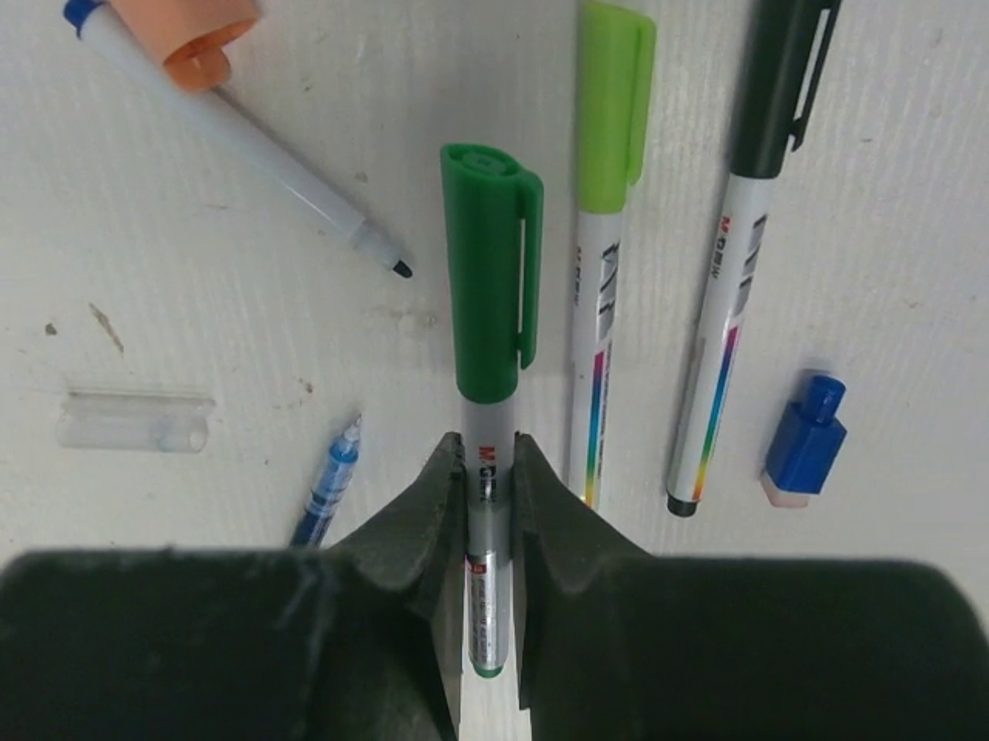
Question: Not the length, the width: how wide is the green cap @ (489,193) (metres)?
Answer: Maybe 0.013 metres.

Question: length the blue cap @ (808,439) please
I need it in metres.
Answer: 0.035 metres end to end.

Question: Give the depth of the orange cap @ (183,34) relative to the camera. I need it in metres.
Answer: 0.110 metres from the camera.

Question: Okay, and how long is the green cap @ (489,193) (metres)?
Answer: Roughly 0.041 metres at its longest.

Question: Which of the pen @ (788,23) and the green cap @ (489,193) is at the front, depth-wise?
Answer: The green cap, by the look of it.

